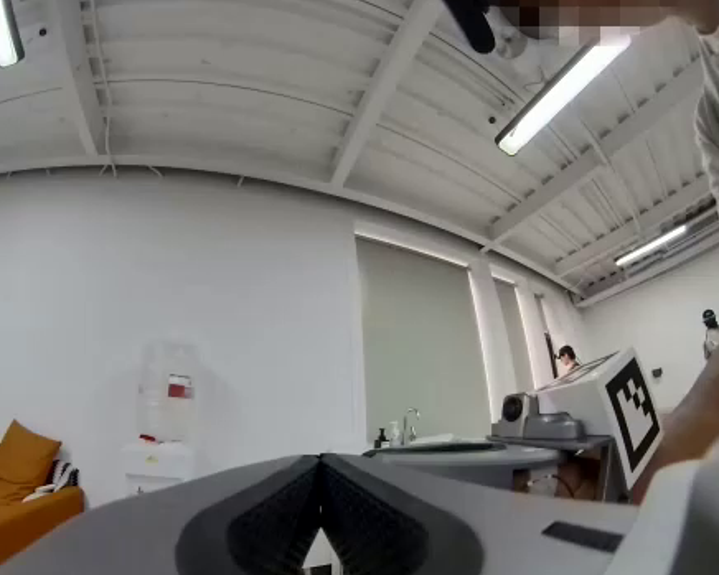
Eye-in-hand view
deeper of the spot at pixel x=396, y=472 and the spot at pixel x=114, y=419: the spot at pixel x=114, y=419
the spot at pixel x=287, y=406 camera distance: 1.3 m
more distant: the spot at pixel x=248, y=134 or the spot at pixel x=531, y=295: the spot at pixel x=531, y=295
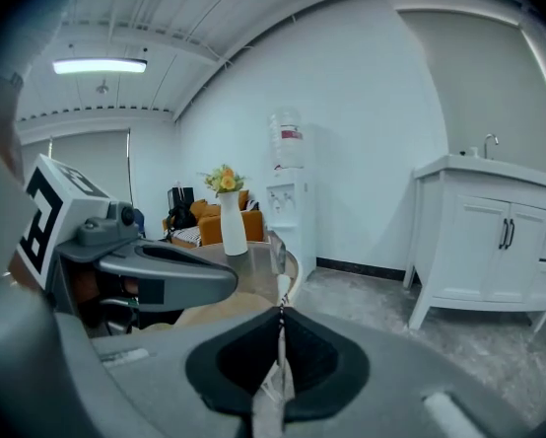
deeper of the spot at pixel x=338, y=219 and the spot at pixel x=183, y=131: the spot at pixel x=183, y=131
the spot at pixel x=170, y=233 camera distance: 1.9 m
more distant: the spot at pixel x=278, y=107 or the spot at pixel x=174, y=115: the spot at pixel x=174, y=115
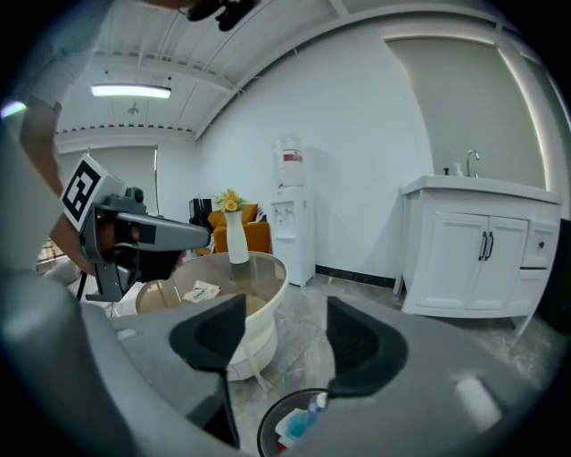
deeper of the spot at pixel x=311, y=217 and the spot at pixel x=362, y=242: the spot at pixel x=311, y=217
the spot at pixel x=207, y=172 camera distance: 2.8 m
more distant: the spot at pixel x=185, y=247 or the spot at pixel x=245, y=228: the spot at pixel x=245, y=228
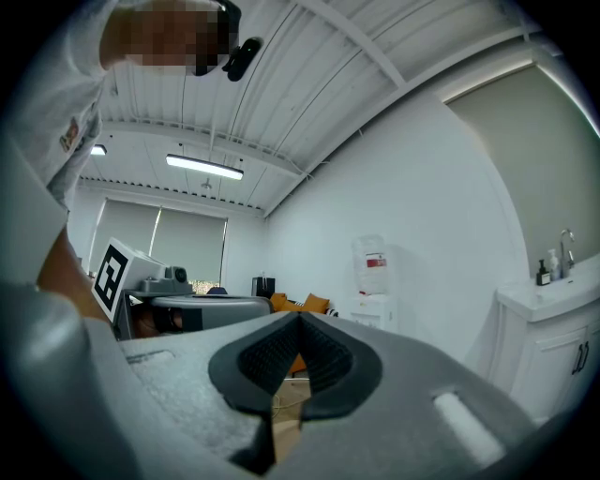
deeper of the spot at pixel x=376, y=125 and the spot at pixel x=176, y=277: the spot at pixel x=376, y=125
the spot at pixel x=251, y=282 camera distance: 3.4 m
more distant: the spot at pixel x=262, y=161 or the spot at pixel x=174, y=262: the spot at pixel x=174, y=262
